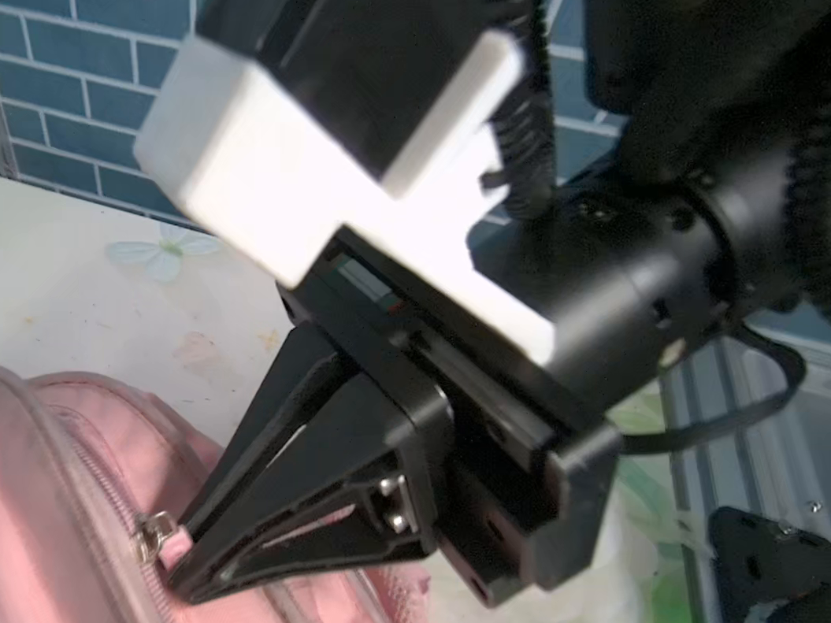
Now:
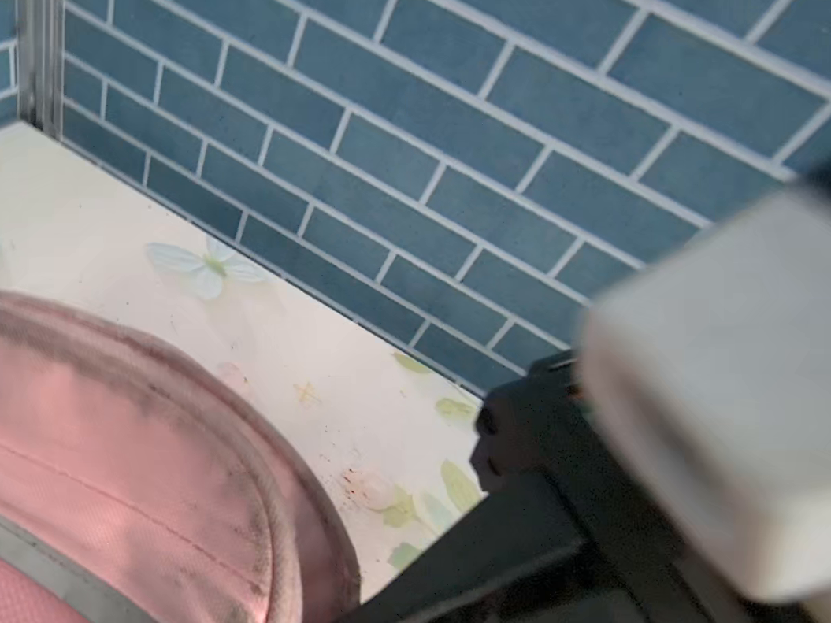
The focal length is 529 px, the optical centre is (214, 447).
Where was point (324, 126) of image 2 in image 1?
hidden
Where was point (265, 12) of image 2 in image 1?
[159, 1]
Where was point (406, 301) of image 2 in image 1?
hidden
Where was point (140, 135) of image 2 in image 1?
[84, 149]
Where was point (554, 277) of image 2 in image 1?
hidden
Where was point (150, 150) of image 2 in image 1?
[96, 161]
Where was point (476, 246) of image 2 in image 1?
hidden
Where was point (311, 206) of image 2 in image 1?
hidden
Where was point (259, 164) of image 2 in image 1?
hidden
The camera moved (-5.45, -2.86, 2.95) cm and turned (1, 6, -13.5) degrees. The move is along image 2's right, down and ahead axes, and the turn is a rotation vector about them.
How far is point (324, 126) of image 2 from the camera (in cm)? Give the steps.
Match in image 1: hidden, so can't triangulate
Depth ≈ 47.6 cm
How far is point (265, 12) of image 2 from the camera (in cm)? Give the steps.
Match in image 1: (159, 1)
Lens distortion: small, but non-square pixels can throw off triangulation
Depth ≈ 44.6 cm
